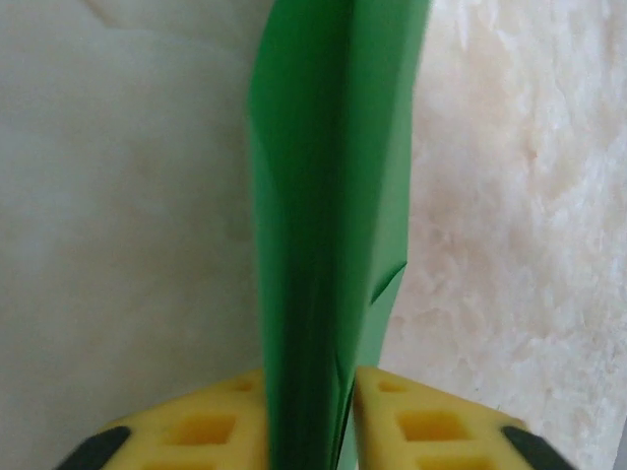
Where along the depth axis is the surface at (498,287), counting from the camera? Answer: 20.6 cm.
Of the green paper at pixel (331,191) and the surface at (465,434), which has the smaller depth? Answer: The surface at (465,434).
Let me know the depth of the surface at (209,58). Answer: 9.8 cm.
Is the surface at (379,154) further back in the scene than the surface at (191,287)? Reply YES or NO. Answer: YES.
